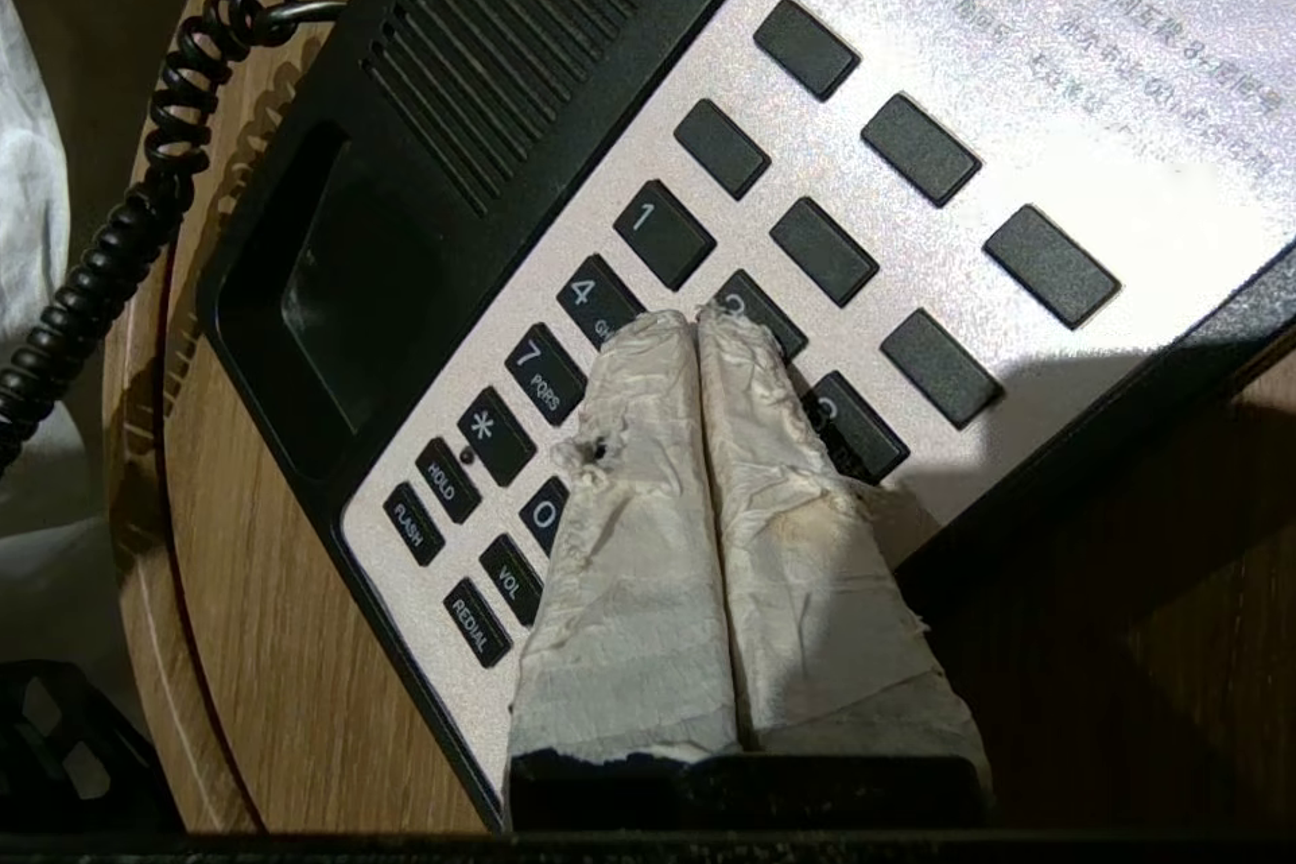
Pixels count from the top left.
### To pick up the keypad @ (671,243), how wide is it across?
1.0 centimetres.

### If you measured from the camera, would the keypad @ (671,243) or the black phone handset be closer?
The keypad.

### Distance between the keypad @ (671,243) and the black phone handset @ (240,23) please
17.2 centimetres.

